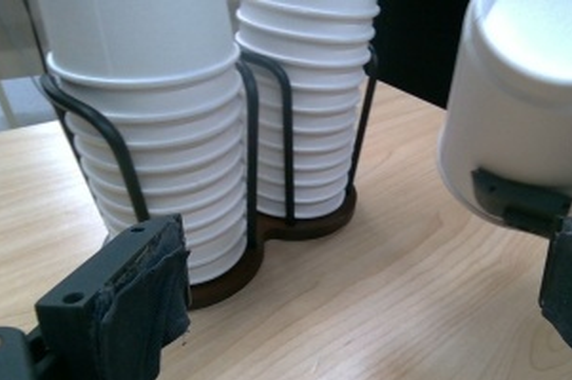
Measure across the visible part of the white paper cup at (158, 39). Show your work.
Actual span ≈ 7.5 cm
Edges: (48, 39), (230, 39)
Apparent span = 230 - 48 = 182 px
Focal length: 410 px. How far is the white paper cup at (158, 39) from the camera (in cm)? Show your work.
Distance from the camera = focal length · actual span / apparent span = 410 · 7.5 / 182 = 16.9 cm
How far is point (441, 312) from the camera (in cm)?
26.8
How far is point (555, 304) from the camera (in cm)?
9.2
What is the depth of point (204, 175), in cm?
21.1
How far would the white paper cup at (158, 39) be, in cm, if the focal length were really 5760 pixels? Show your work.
Distance from the camera = focal length · actual span / apparent span = 5760 · 7.5 / 182 = 237.4 cm
